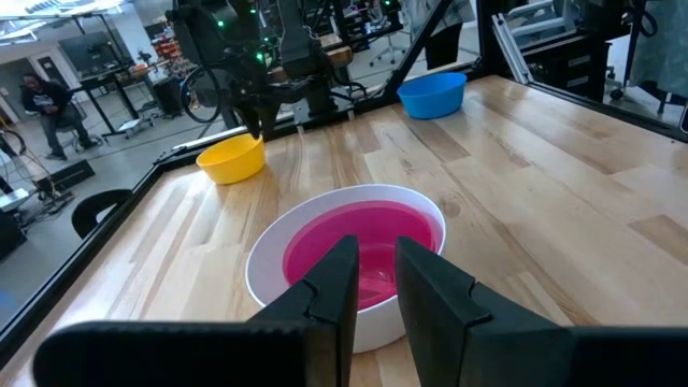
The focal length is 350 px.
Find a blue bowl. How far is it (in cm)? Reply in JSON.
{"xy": [428, 100], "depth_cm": 56.9}
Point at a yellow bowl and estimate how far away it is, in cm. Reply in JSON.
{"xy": [232, 160], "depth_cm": 54.9}
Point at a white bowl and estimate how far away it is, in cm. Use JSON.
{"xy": [381, 329], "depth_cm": 22.5}
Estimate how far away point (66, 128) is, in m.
3.427
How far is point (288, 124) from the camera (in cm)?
71.6
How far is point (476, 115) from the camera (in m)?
0.552
